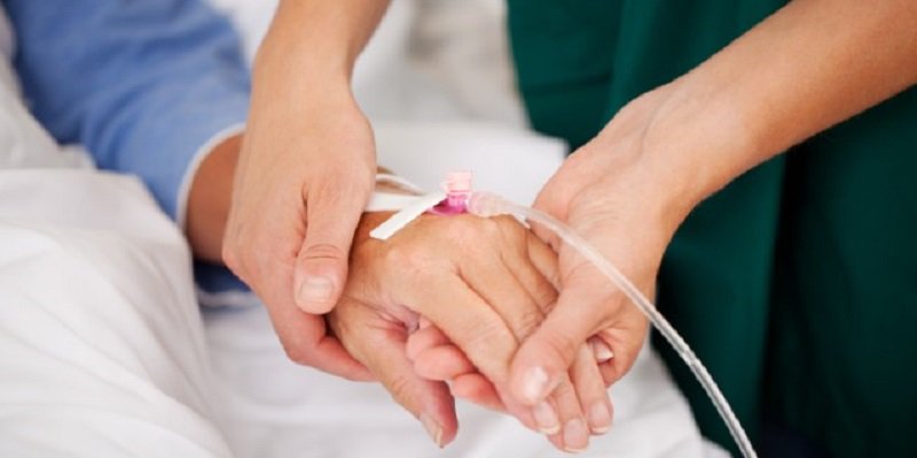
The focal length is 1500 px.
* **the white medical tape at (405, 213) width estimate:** 1.2 cm
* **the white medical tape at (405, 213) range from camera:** 59.7 cm
